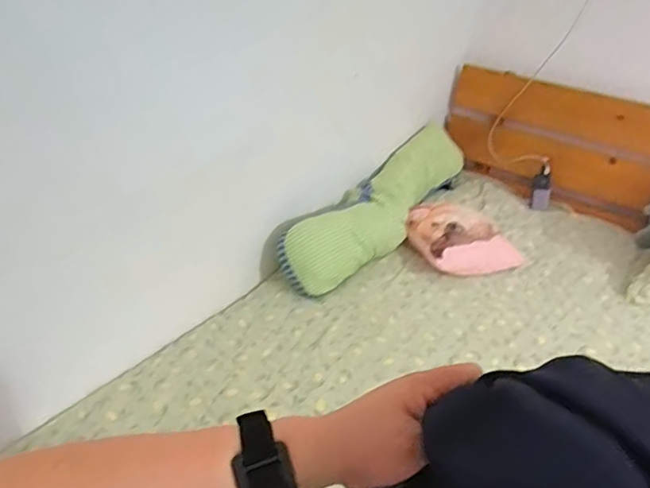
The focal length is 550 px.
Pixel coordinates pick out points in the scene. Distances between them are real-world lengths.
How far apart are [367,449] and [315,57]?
98.3 centimetres

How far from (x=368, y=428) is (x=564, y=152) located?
163.1 cm

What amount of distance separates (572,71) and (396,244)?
2.526 feet

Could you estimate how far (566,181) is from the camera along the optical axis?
1.782 metres

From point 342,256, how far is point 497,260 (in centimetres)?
42.8

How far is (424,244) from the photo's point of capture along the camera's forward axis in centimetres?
147.0

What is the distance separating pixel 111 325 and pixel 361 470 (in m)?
0.794

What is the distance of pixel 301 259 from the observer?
1320 millimetres

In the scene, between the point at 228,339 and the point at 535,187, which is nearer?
the point at 228,339

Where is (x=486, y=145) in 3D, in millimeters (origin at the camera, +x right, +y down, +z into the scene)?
(560, -342, 1902)

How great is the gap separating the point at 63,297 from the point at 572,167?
1.522m

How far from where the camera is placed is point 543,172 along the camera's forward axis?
1.780m

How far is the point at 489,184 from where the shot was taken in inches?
75.68

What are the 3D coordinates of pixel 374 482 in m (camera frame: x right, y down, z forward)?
(0.032, 0.155, 0.358)

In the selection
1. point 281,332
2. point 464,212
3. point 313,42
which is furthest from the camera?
point 464,212

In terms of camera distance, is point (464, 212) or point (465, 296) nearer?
point (465, 296)

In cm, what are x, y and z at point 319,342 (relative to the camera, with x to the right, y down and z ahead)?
(-1.3, 21.5, 119.7)

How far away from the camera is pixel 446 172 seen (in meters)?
1.743

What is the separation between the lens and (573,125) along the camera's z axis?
1703 mm

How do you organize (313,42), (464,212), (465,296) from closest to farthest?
(313,42)
(465,296)
(464,212)

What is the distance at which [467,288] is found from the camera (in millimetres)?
1393

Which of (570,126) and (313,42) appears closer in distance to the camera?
(313,42)

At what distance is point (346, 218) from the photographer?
141.4 cm
